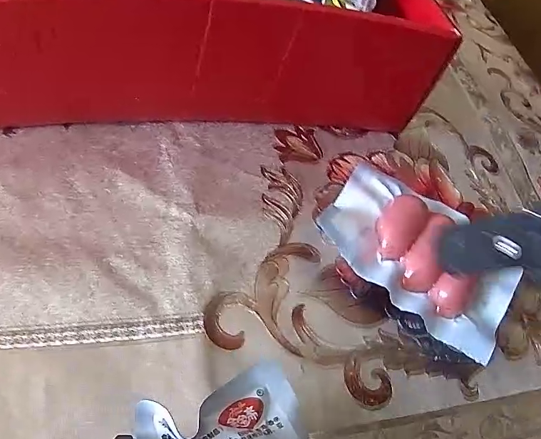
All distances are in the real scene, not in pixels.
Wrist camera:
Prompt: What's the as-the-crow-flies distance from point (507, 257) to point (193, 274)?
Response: 4 inches.

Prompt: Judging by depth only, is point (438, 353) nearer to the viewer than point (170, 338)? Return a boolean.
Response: False

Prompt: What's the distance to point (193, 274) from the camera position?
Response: 8 inches.

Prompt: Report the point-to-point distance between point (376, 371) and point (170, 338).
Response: 3 inches.

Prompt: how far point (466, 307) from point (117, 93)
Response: 7 inches.

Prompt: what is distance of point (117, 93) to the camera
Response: 9 inches.

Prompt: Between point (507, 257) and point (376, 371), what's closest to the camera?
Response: Point (507, 257).

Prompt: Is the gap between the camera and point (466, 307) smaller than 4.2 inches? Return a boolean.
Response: False

